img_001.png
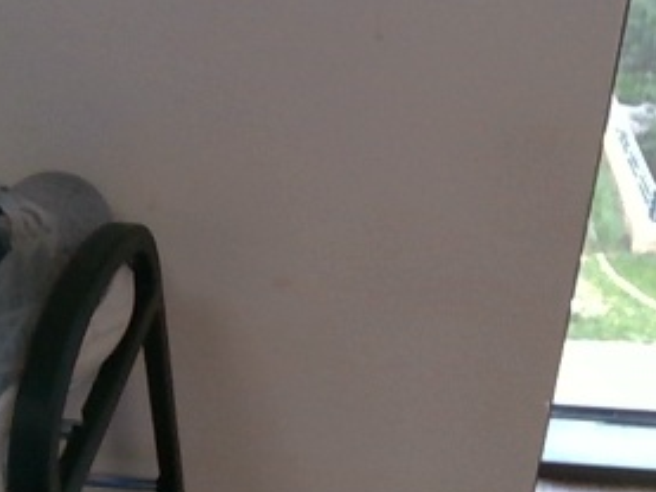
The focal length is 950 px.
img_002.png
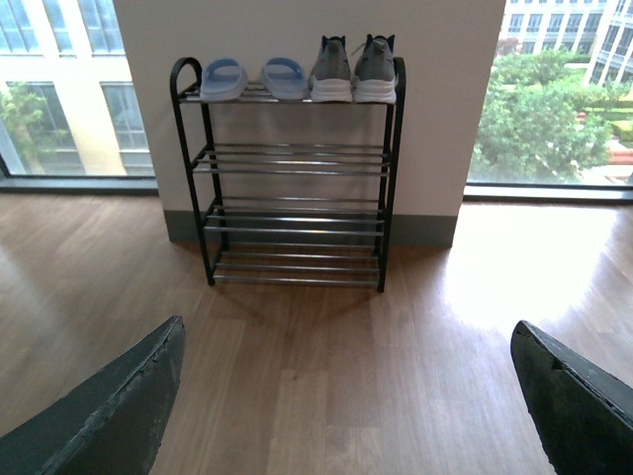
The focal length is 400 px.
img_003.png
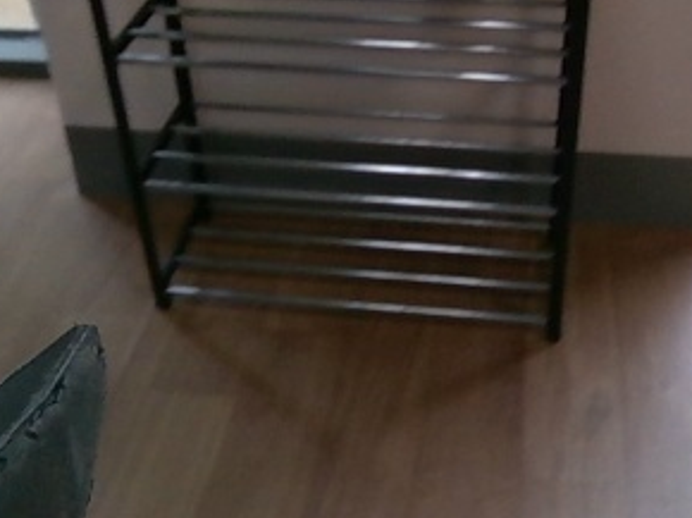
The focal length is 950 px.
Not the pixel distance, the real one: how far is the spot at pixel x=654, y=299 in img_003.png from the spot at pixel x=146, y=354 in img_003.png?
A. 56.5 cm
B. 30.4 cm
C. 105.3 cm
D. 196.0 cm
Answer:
A
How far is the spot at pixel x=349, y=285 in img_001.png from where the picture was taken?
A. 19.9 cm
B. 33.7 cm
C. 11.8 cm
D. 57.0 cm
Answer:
D
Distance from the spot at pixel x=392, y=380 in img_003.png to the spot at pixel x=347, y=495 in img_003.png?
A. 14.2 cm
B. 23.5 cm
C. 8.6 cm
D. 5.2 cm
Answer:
A
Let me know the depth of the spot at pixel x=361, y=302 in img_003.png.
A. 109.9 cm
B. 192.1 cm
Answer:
A
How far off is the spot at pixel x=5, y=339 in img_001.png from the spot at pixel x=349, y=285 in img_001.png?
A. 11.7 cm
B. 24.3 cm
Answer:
B
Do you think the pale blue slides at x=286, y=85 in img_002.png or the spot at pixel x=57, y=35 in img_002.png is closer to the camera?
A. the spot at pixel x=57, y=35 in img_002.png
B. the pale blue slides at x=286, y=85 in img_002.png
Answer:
B
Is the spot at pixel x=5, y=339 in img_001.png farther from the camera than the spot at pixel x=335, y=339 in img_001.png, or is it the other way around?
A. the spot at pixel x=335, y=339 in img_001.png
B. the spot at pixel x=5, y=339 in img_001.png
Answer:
A
